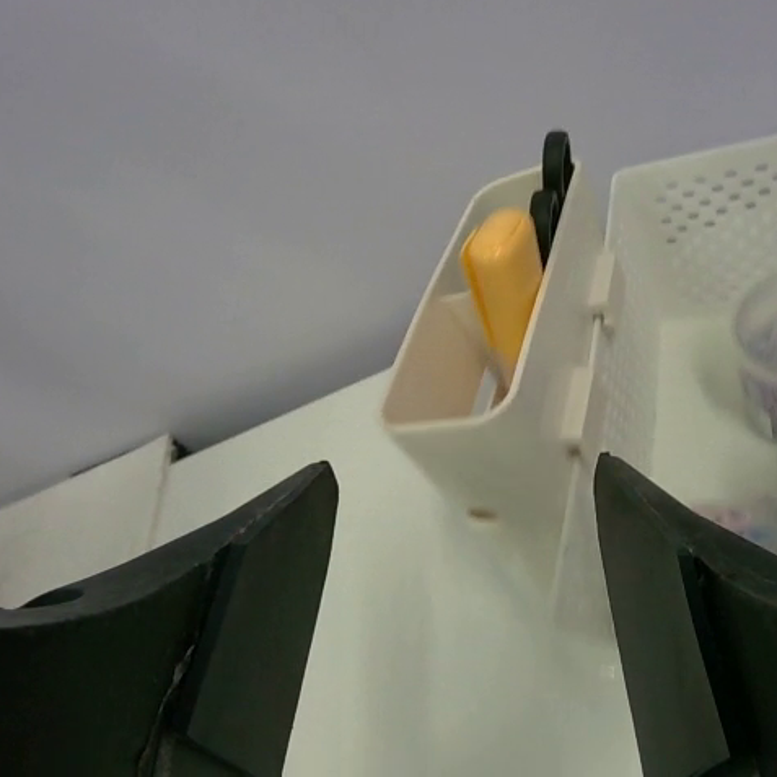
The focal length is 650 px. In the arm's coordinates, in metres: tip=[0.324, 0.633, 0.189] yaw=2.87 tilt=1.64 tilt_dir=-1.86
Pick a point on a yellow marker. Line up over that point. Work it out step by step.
Yellow marker: at (500, 251)
Spot straight below the gripper: (610, 689)
Offset right in the image ≈ 0.016 m (measured in the arm's xy plane; from this camera angle, the point appears left of the landing spot)
Offset up in the image ≈ 0.059 m
Image right, in the arm's axes = (cos(yaw), sin(yaw)) = (cos(2.87), sin(2.87)) = (-0.963, 0.268)
Image up, in the arm's axes = (-sin(yaw), cos(yaw)) = (-0.268, -0.963)
Move = offset right × image right + offset up × image up = 0.016 × (-0.963, 0.268) + 0.059 × (-0.268, -0.963) = (-0.031, -0.053) m
Target = tip + move = (0.324, 0.633) + (-0.031, -0.053) = (0.293, 0.580) m
Distance to move = √((-0.031)² + (-0.053)²) = 0.061 m
Lined up already (within 0.02 m)? 0.061 ≥ 0.02, so no
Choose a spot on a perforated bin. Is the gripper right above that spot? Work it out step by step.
Perforated bin: at (626, 370)
Spot straight below the gripper: (610, 689)
Offset right in the image ≈ 0.035 m
Offset up in the image ≈ 0.093 m
Image right, in the arm's axes = (cos(yaw), sin(yaw)) = (cos(2.87), sin(2.87)) = (-0.963, 0.268)
Image up, in the arm's axes = (-sin(yaw), cos(yaw)) = (-0.268, -0.963)
Move = offset right × image right + offset up × image up = 0.035 × (-0.963, 0.268) + 0.093 × (-0.268, -0.963) = (-0.059, -0.080) m
Target = tip + move = (0.324, 0.633) + (-0.059, -0.080) = (0.265, 0.553) m
Distance to move = √((-0.059)² + (-0.080)²) = 0.099 m
Lined up (within 0.02 m)? 0.099 ≥ 0.02, so no
